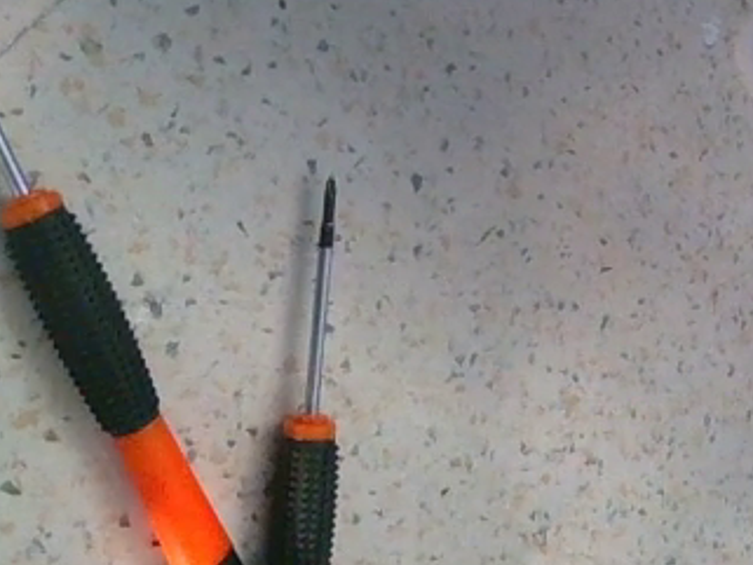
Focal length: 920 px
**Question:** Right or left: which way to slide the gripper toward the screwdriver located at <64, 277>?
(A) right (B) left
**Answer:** (B)

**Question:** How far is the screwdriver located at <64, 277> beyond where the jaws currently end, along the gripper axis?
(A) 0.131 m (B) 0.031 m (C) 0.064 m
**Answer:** (C)

